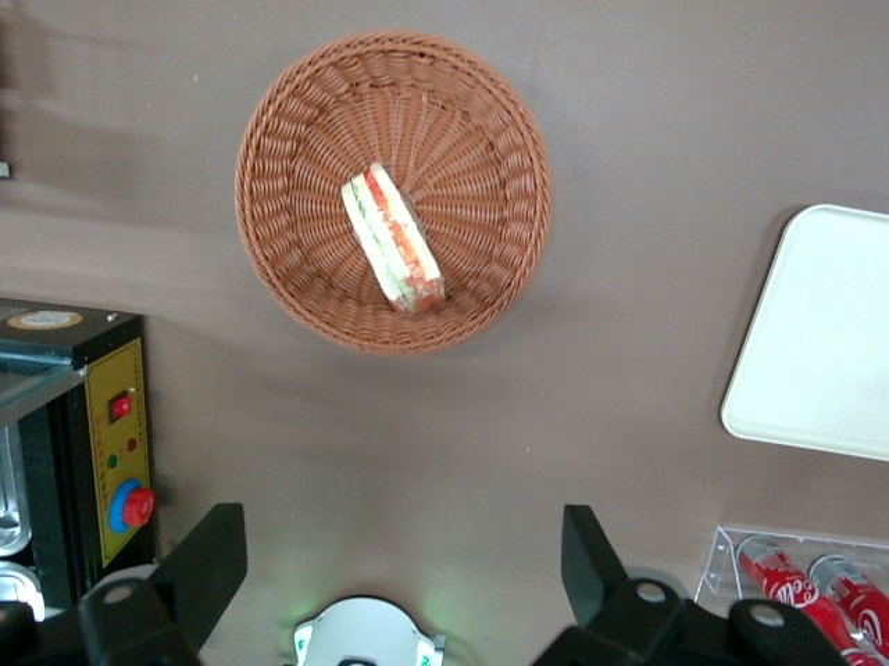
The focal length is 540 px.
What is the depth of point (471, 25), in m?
0.50
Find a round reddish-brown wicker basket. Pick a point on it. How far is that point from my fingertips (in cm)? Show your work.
Where the fingertips would meet: at (408, 512), depth ≈ 16.3 cm
Round reddish-brown wicker basket: at (409, 103), depth ≈ 51.5 cm
Ahead = object depth - fingertip depth = 51.5 - 16.3 = 35.2 cm
Right of the fingertips ≈ -2.5 cm
Down from the fingertips ≈ -28.0 cm
Distance = √(ahead² + right² + down²) = √(35.2² + (-2.5)² + (-28.0)²) = 45.0 cm
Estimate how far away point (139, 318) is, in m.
0.59
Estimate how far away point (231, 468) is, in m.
0.65
